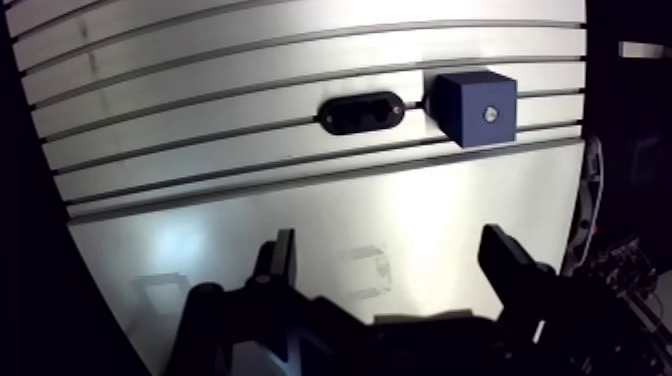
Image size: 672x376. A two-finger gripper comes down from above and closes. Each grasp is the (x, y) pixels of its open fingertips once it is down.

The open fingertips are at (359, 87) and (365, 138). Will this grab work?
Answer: Yes

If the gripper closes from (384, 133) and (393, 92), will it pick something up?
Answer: Yes

